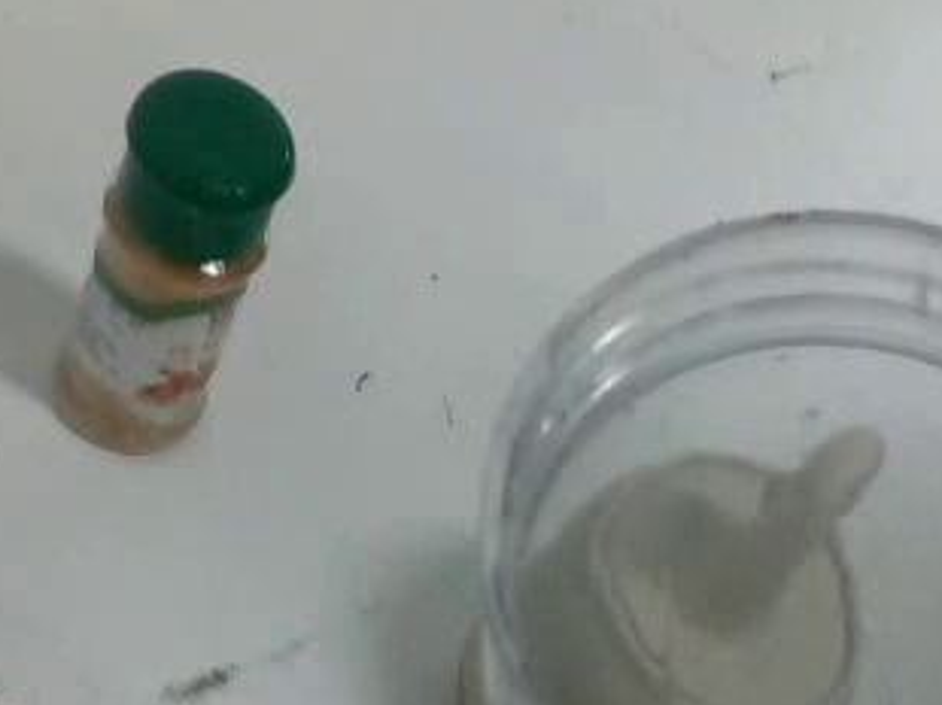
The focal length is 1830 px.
How wide does the hand have to open to take the spice bottle at pixel (214, 159) in centimeters? Format: JSON
=> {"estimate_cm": 3.3}
Depth reading at the spice bottle at pixel (214, 159) in centimeters? Format: JSON
=> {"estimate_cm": 38.4}
